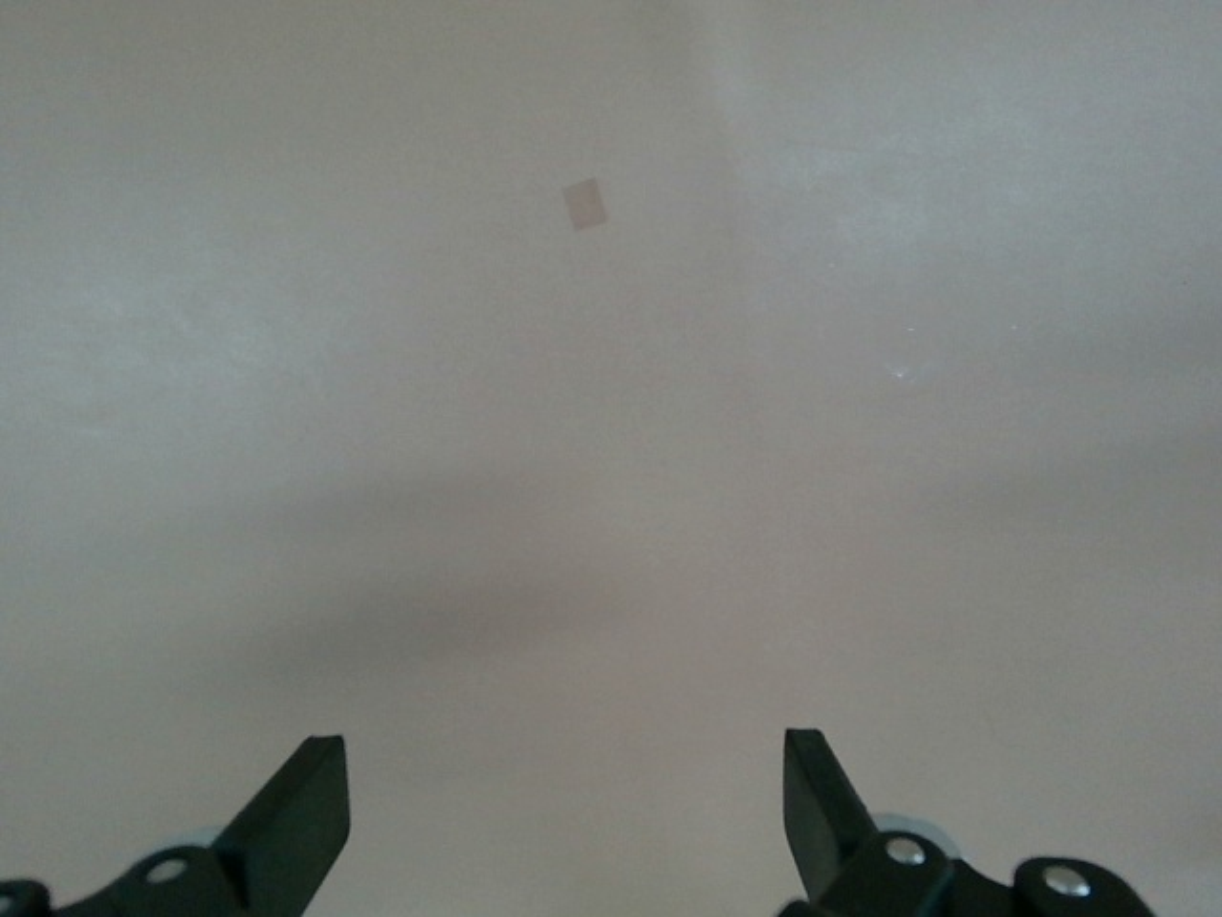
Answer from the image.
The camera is 516 mm above the work surface.
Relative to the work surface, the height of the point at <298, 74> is 0 mm.
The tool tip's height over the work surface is 368 mm.
